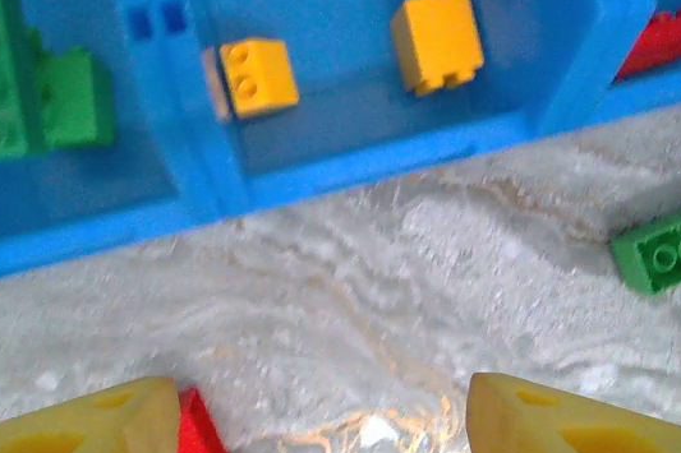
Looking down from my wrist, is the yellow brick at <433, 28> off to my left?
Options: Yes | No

No

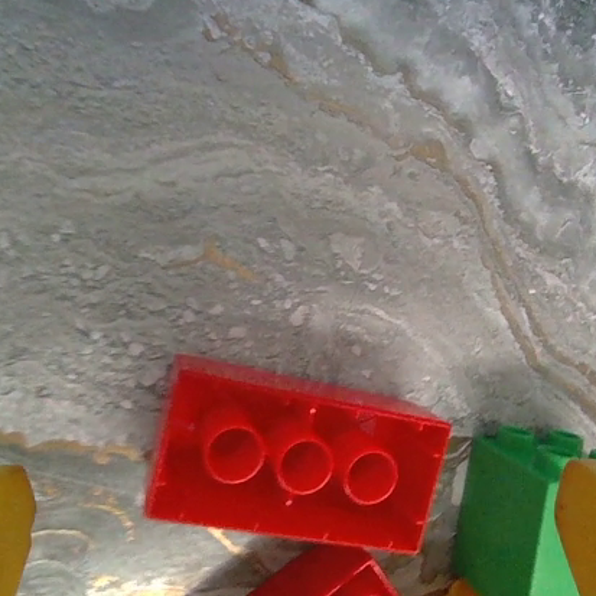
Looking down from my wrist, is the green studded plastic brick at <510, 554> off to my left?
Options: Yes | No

No

